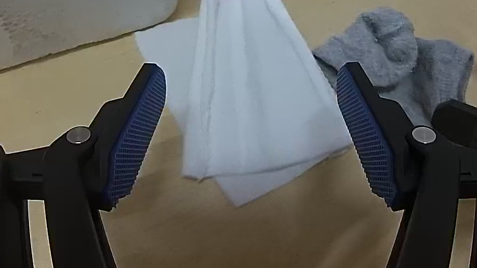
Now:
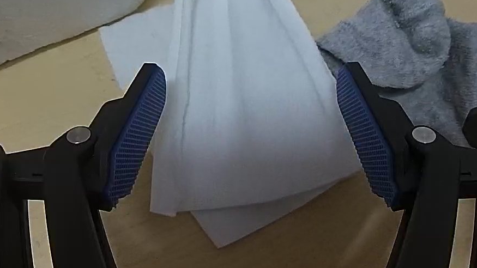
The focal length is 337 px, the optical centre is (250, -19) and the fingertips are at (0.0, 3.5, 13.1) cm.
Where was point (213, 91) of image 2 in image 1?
[232, 85]
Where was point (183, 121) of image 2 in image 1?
[209, 106]
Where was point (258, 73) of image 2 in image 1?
[268, 74]
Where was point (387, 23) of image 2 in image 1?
[368, 37]
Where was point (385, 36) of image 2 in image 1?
[366, 46]
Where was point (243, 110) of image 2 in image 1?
[256, 101]
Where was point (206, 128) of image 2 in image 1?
[227, 113]
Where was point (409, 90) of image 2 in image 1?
[385, 88]
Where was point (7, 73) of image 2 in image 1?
[47, 65]
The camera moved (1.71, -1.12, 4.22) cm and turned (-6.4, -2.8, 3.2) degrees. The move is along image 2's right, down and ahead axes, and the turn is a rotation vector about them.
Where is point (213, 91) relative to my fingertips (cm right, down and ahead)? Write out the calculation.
In image 1: (232, 85)
Lens distortion: small
Corrected for the turn = (232, 85) rotated by (6.4, 2.8, -3.2) degrees = (253, 45)
Shift in y = 45 − 91 = -46 px
Pixels from centre = 45 − (-19) = 64 px
Depth = (focal length × move down − pixels from centre × move ahead) / shift = (337 × (-1.12) − 64 × 4.22) / (-46) = (-377.44 − 270.08) / (-46) = -647.52 / (-46) = 14.1 cm
Right of the camera ≈ -1.6 cm
Down from the camera ≈ 4.8 cm
From the fingertips = (right, down, depth) − fingertips = (-1.6, 4.8, 14.1) − (0.0, 3.5, 13.1) = (-1.6, 1.3, 1.0) cm
Between the fingers? maybe
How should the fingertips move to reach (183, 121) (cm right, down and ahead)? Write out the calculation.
In image 1: (209, 106)
Lens distortion: large, but it mostly cancels out here
Corrected for the turn = (209, 106) rotated by (6.4, 2.8, -3.2) degrees = (232, 66)
Shift in y = 66 − 121 = -55 px
Pixels from centre = 66 − (-19) = 85 px
Depth = (focal length × move down − pixels from centre × move ahead) / shift = (337 × (-1.12) − 85 × 4.22) / (-55) = (-377.44 − 358.7) / (-55) = -736.14 / (-55) = 13.4 cm
Right of the camera ≈ -2.8 cm
Down from the camera ≈ 6.0 cm
From the fingertips = (right, down, depth) − fingertips = (-2.8, 6.0, 13.4) − (0.0, 3.5, 13.1) = (-2.8, 2.5, 0.3) cm
Between the fingers? no
